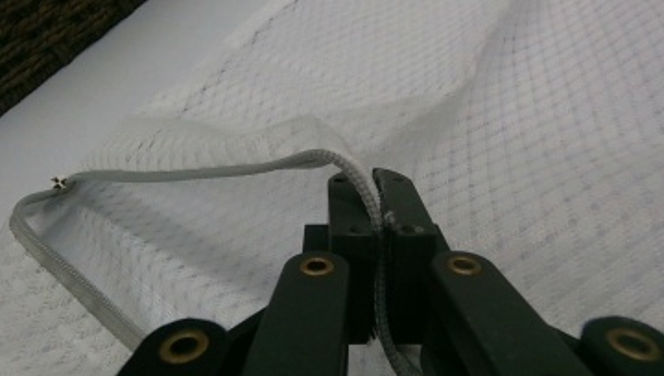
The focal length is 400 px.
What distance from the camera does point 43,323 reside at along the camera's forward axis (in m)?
0.13

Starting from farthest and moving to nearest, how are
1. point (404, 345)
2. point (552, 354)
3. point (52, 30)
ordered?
point (52, 30)
point (404, 345)
point (552, 354)

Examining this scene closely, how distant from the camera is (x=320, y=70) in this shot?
0.20 meters

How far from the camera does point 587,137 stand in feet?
0.47

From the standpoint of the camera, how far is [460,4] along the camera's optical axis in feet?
0.68

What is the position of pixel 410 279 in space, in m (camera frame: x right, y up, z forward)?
(0.016, -0.018, 0.079)

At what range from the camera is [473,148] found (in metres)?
0.15

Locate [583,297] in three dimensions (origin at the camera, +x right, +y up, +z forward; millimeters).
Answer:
(72, -31, 111)

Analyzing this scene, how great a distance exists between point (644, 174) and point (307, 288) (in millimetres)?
125

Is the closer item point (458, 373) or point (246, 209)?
point (458, 373)

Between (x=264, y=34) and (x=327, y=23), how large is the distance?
0.04 m

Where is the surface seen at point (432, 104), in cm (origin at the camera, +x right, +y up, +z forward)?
(4.3, 3.6, 16.9)

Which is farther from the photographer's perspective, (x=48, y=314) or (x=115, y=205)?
(x=115, y=205)

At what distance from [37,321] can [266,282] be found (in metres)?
0.08

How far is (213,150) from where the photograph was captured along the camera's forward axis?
180 millimetres

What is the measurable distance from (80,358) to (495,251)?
0.417ft

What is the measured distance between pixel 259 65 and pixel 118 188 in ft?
0.30

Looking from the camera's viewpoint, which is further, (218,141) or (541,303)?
(218,141)

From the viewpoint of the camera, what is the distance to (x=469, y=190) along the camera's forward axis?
14.0 cm

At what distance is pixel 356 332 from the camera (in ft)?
0.27

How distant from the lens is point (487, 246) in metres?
0.12

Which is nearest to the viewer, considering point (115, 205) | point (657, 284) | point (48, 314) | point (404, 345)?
point (404, 345)

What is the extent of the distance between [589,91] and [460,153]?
5.9cm
